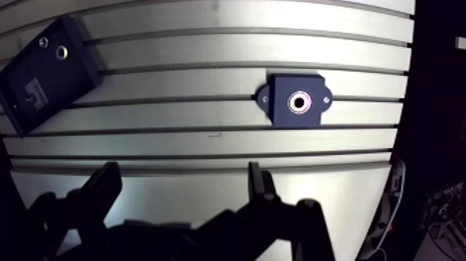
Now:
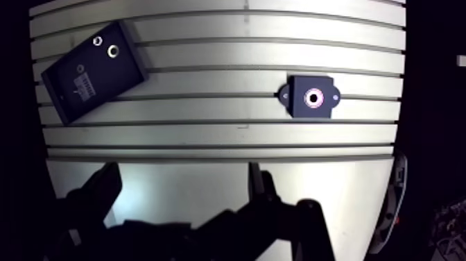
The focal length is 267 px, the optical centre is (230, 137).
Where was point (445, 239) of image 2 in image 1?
[437, 224]
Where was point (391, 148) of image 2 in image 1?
[389, 154]
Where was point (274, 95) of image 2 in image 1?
[252, 97]
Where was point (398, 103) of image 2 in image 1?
[400, 105]
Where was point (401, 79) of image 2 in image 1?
[406, 77]
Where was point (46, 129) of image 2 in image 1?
[6, 139]
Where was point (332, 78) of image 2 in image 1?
[323, 77]
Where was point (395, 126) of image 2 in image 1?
[395, 130]
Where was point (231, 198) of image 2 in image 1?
[206, 211]
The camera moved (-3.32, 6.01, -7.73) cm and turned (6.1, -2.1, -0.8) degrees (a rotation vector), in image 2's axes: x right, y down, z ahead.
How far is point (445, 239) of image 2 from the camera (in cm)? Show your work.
Match in image 1: (437, 224)
Lens distortion: too large to triangulate
Depth ~ 153.3 cm
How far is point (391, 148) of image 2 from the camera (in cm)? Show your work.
Match in image 1: (389, 154)
Lens distortion: too large to triangulate
Depth ~ 50.7 cm
